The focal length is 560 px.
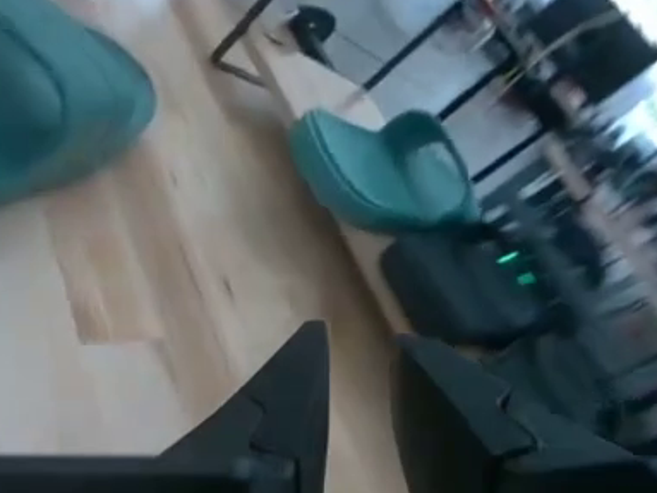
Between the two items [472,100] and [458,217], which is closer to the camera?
[458,217]

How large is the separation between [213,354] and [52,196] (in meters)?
0.11

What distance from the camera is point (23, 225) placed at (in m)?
0.24

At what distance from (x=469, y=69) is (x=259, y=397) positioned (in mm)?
3965

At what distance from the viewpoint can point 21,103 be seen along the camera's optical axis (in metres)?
0.23

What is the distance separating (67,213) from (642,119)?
3600mm

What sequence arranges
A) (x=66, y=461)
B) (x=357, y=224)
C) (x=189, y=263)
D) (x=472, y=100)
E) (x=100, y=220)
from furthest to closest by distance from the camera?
(x=472, y=100)
(x=357, y=224)
(x=189, y=263)
(x=100, y=220)
(x=66, y=461)

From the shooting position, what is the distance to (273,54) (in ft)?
1.54

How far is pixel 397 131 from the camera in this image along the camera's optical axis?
0.49m

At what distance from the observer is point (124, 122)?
281 mm

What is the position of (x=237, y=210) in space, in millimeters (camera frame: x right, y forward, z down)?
(-63, 383, -25)

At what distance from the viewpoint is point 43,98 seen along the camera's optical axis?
23.4cm

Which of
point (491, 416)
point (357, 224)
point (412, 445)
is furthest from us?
point (357, 224)

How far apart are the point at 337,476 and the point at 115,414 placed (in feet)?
0.47

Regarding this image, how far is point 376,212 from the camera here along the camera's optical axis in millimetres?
391

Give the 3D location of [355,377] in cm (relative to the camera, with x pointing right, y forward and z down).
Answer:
(1.9, 38.6, 9.0)

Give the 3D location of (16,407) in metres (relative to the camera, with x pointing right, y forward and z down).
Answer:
(-0.112, 0.194, 0.058)

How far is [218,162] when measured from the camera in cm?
39.6

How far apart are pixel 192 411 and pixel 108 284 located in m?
0.07

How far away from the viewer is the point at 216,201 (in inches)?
14.44

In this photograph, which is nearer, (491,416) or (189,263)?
(491,416)

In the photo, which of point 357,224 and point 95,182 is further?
point 357,224

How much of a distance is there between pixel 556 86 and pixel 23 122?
10.835 feet
